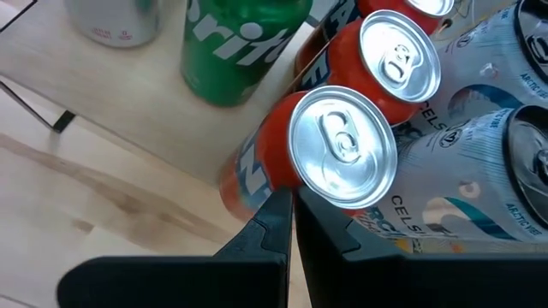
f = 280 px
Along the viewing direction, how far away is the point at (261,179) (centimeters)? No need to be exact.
12
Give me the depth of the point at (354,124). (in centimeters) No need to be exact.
12
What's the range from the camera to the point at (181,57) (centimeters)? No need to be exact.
21
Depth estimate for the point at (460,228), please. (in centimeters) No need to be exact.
12
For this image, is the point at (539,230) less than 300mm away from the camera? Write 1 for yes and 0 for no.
1
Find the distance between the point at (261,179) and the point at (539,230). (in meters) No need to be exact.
0.11
